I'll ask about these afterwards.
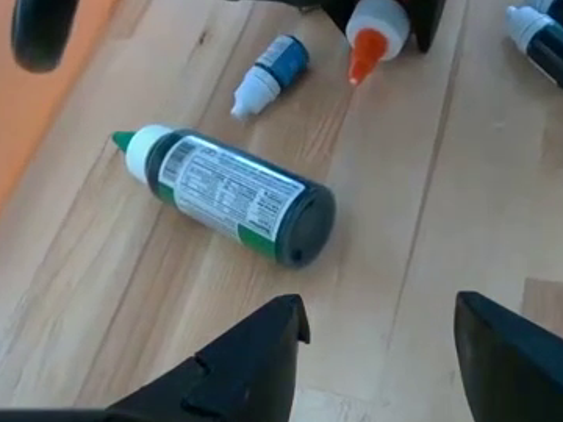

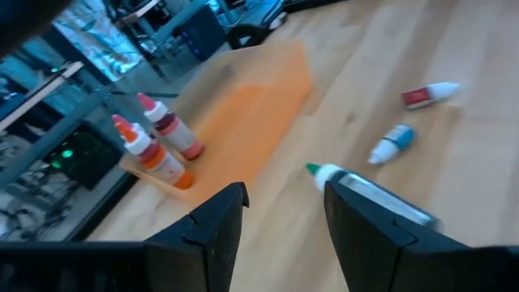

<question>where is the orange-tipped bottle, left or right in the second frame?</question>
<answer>Left</answer>
